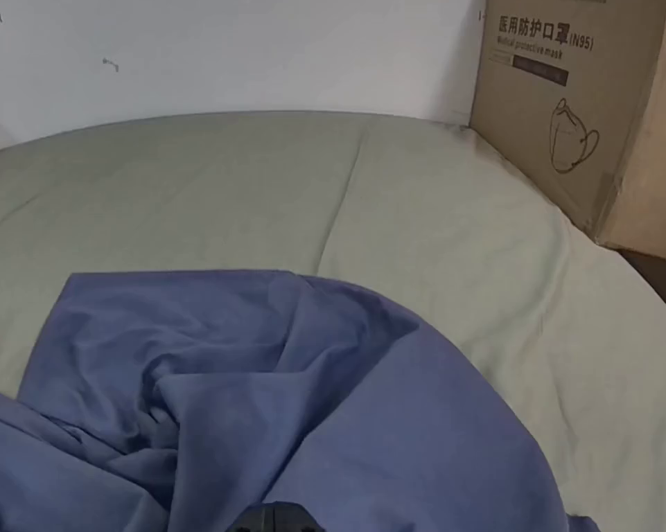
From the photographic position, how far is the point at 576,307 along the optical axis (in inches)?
14.66

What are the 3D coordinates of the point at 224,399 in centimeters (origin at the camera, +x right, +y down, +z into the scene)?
(-6.2, 7.6, 21.0)

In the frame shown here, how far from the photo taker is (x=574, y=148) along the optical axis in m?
0.582

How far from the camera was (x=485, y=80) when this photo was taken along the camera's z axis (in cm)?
90.4

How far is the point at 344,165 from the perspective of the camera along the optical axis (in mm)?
621

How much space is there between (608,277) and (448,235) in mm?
227

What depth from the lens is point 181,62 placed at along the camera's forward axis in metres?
0.879

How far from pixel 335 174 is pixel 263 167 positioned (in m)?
0.110

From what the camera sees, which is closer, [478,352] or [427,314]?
[478,352]

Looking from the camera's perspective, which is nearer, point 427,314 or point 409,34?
point 427,314

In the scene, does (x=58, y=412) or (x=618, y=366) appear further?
(x=618, y=366)

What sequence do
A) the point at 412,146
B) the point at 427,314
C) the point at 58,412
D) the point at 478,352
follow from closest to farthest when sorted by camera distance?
the point at 58,412 < the point at 478,352 < the point at 427,314 < the point at 412,146

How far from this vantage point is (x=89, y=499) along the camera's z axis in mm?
155

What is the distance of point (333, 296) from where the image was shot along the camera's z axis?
31.0cm

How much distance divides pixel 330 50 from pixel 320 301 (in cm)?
82.9

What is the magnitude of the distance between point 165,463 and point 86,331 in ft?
0.484

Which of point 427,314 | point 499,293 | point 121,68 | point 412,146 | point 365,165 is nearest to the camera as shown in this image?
point 427,314

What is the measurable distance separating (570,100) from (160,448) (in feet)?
2.473

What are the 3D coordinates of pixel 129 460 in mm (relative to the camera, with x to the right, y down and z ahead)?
(-114, 107, 181)

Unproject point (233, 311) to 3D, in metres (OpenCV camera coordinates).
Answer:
(-0.077, 0.034, 0.297)

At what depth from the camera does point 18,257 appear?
0.372 m

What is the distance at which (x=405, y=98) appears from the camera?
3.242 ft

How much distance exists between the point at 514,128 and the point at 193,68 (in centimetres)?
75.7
